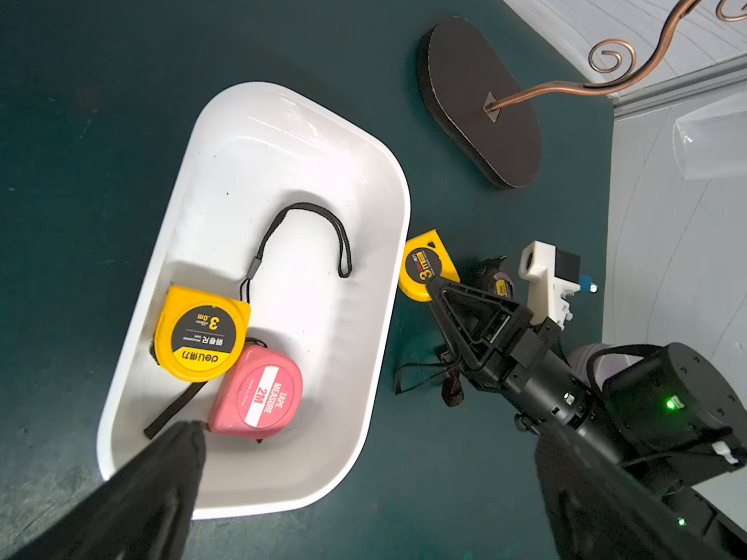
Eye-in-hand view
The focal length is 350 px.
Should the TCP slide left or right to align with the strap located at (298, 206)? left
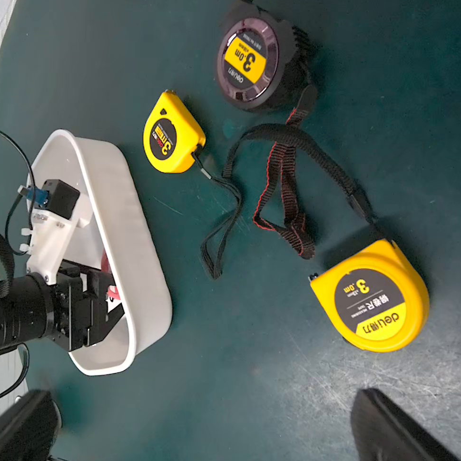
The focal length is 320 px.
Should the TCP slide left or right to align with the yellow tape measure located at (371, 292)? right
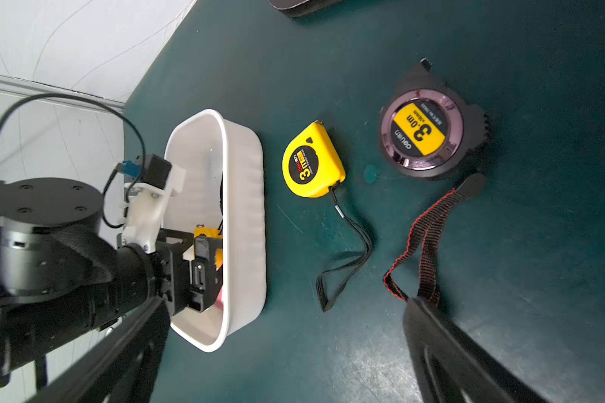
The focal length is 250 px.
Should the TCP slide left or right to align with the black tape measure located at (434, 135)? right
